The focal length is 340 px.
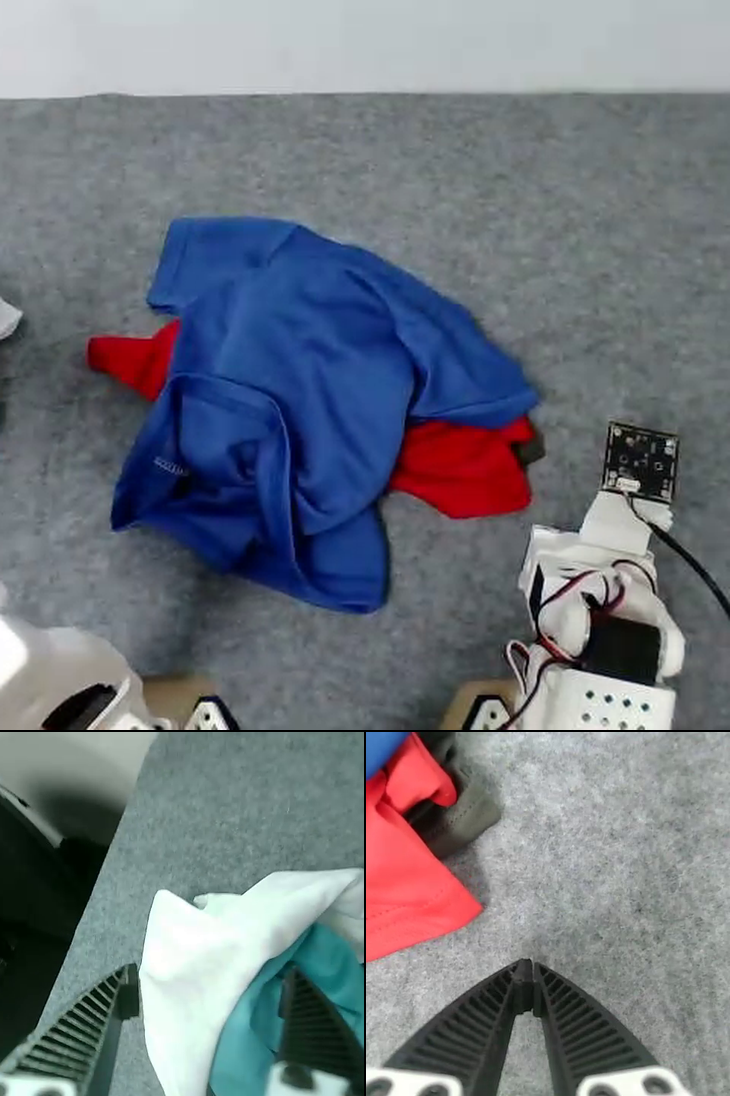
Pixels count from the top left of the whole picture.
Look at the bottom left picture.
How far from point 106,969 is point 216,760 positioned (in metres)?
0.28

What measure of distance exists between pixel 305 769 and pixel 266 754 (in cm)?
5.0

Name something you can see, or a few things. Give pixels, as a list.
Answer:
- white shirt (222, 952)
- teal shirt (255, 1034)

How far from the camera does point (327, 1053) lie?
0.09 m

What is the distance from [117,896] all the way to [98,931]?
0.05 m

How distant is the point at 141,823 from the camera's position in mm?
426

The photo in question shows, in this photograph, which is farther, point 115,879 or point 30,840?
point 30,840

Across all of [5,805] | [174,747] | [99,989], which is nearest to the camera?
[99,989]

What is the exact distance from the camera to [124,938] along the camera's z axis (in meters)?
0.38

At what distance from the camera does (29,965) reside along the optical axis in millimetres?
942

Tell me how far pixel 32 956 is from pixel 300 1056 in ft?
3.20

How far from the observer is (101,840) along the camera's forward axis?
36.22 inches

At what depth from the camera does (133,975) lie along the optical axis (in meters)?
0.12

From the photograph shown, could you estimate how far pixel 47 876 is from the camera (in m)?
0.59

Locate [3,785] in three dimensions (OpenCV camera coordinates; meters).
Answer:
(-0.436, -0.314, 0.815)

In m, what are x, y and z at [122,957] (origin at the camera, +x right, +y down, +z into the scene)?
(-0.066, 0.048, 0.376)

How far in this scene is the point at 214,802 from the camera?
15.36 inches

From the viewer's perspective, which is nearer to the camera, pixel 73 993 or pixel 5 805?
pixel 73 993
